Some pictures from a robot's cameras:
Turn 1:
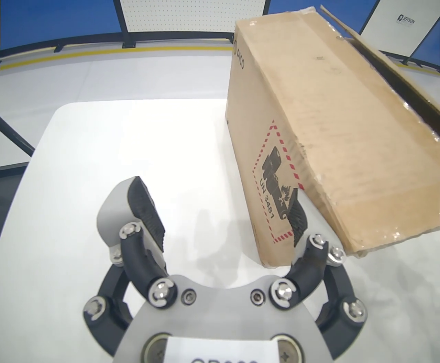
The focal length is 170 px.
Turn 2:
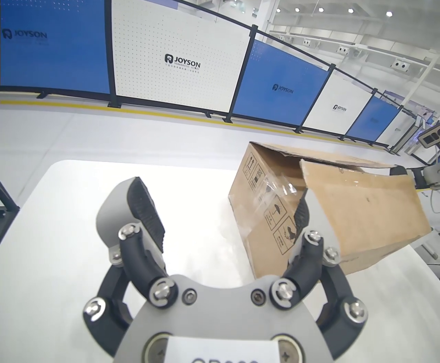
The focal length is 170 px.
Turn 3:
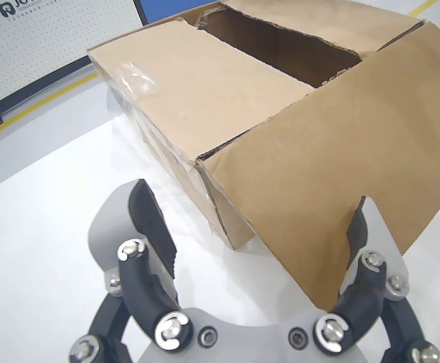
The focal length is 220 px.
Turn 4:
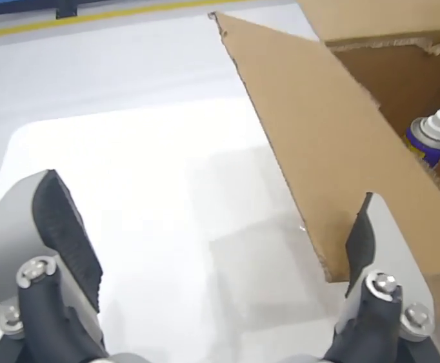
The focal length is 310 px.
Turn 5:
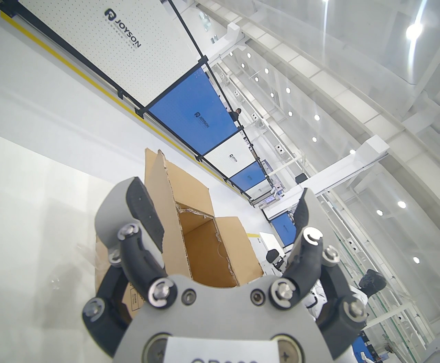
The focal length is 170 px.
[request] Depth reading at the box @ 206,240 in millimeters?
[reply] 562
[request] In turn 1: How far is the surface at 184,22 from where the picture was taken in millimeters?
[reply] 1656
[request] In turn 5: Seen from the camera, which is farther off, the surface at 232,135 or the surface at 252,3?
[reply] surface at 252,3
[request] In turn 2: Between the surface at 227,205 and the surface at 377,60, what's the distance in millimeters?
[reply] 6328
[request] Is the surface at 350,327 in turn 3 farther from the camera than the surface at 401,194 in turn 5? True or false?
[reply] False.
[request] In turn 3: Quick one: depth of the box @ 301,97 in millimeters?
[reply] 158
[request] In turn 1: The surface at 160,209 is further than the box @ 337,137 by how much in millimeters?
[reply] 139
